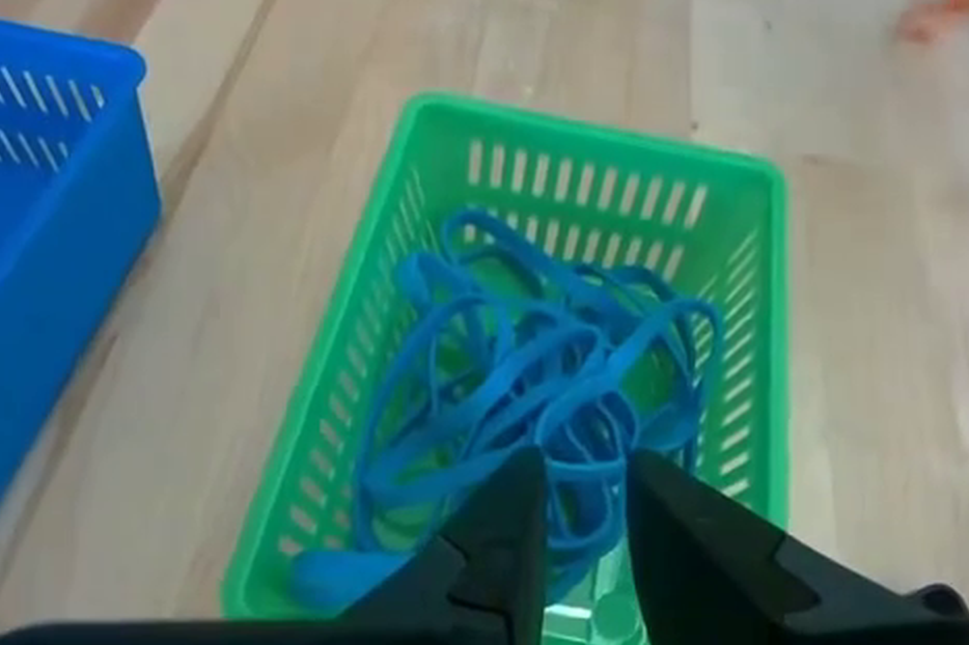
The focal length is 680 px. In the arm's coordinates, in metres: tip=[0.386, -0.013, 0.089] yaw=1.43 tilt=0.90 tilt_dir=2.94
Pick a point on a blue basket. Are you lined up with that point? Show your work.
Blue basket: pixel (5, 171)
Spot straight below the gripper: (531, 598)
Gap right in the image ≈ -0.187 m
Gap up in the image ≈ 0.136 m
Image right, in the arm's axes = (cos(yaw), sin(yaw)) = (cos(1.43), sin(1.43)) = (0.140, 0.990)
Image up, in the arm's axes = (-sin(yaw), cos(yaw)) = (-0.990, 0.140)
Move = gap right × image right + gap up × image up = -0.187 × (0.140, 0.990) + 0.136 × (-0.990, 0.140) = (-0.161, -0.166) m
New position = tip + move = (0.386, -0.013) + (-0.161, -0.166) = (0.225, -0.179) m
Distance to move = √((-0.161)² + (-0.166)²) = 0.231 m
Lined up (within 0.02 m)? 0.231 ≥ 0.02, so no
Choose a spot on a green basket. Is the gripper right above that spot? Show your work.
Green basket: pixel (627, 198)
Spot straight below the gripper: (531, 598)
Gap right in the image ≈ 0.026 m
Gap up in the image ≈ 0.112 m
Image right, in the arm's axes = (cos(yaw), sin(yaw)) = (cos(1.43), sin(1.43)) = (0.140, 0.990)
Image up, in the arm's axes = (-sin(yaw), cos(yaw)) = (-0.990, 0.140)
Move = gap right × image right + gap up × image up = 0.026 × (0.140, 0.990) + 0.112 × (-0.990, 0.140) = (-0.107, 0.041) m
New position = tip + move = (0.386, -0.013) + (-0.107, 0.041) = (0.279, 0.028) m
Distance to move = √((-0.107)² + 0.041²) = 0.115 m
Lined up (within 0.02 m)? 0.115 ≥ 0.02, so no
